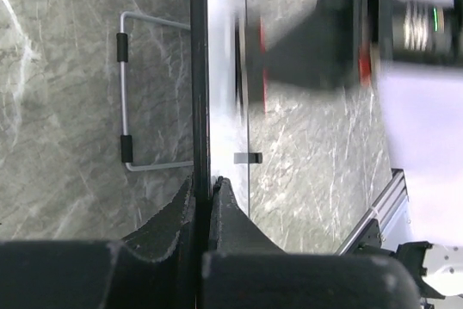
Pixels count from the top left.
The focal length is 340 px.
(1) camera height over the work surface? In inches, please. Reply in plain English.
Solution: The camera is 12 inches above the work surface.
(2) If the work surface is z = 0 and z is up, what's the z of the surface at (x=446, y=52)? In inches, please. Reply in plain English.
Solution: The surface at (x=446, y=52) is 9 inches above the work surface.
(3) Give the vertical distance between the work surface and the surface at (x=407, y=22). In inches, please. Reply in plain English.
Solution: Relative to the work surface, the height of the surface at (x=407, y=22) is 8 inches.
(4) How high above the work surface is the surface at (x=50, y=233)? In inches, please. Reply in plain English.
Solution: Measured up from the work surface, the surface at (x=50, y=233) is at 0 inches.
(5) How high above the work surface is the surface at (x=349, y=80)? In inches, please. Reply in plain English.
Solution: The surface at (x=349, y=80) is 7 inches above the work surface.
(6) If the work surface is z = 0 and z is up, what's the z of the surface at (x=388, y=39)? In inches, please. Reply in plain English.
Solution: Measured up from the work surface, the surface at (x=388, y=39) is at 8 inches.
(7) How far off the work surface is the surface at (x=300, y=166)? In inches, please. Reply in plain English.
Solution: The surface at (x=300, y=166) is 0 inches above the work surface.
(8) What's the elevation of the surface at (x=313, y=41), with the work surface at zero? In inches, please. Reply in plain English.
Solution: Relative to the work surface, the height of the surface at (x=313, y=41) is 7 inches.
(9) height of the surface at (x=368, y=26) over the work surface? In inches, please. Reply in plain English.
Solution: Relative to the work surface, the height of the surface at (x=368, y=26) is 8 inches.
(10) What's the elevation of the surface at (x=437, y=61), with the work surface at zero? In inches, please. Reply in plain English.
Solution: Relative to the work surface, the height of the surface at (x=437, y=61) is 9 inches.
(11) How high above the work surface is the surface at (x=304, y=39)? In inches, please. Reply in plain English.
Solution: Relative to the work surface, the height of the surface at (x=304, y=39) is 6 inches.
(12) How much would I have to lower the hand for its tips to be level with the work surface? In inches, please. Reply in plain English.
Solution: To bring its tips level with the work surface, the hand must descend 7 inches.
